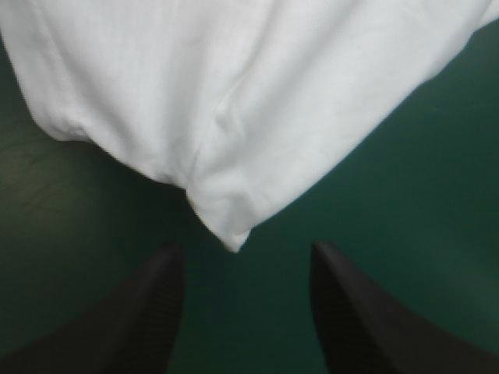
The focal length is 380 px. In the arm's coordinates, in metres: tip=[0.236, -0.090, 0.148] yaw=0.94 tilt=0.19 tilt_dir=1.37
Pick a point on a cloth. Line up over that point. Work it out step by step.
Cloth: pixel (127, 91)
Where the gripper would land: (228, 206)
Error right in the picture ≈ -0.037 m
Error up in the picture ≈ 0.052 m
Picture right, in the arm's axes = (cos(yaw), sin(yaw)) = (cos(0.94), sin(0.94)) = (0.590, 0.808)
Picture up, in the arm's axes = (-sin(yaw), cos(yaw)) = (-0.808, 0.590)
Move = error right · picture right + error up · picture up = -0.037 · (0.590, 0.808) + 0.052 · (-0.808, 0.590) = (-0.064, 0.001) m
New position = tip + move = (0.236, -0.090) + (-0.064, 0.001) = (0.172, -0.089) m
Length of the move = √((-0.064)² + 0.001²) = 0.064 m
Already lined up (within 0.02 m)? 0.064 ≥ 0.02, so no
